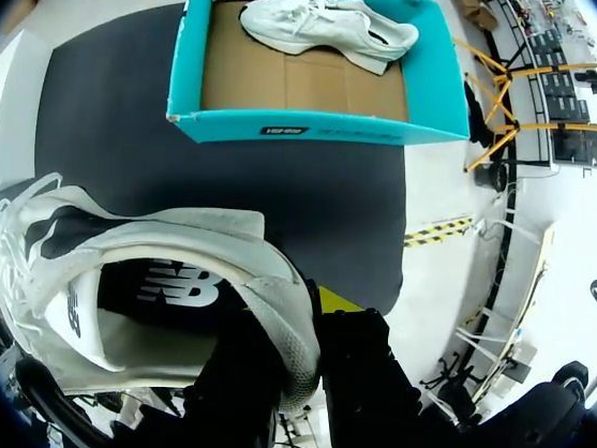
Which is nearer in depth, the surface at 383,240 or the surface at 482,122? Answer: the surface at 383,240
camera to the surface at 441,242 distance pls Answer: 157.2cm
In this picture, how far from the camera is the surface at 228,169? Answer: 33.3cm
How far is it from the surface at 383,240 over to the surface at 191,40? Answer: 47.0cm
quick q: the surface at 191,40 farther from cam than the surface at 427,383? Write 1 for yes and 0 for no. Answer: 0
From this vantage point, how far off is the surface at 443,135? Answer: 25.5cm
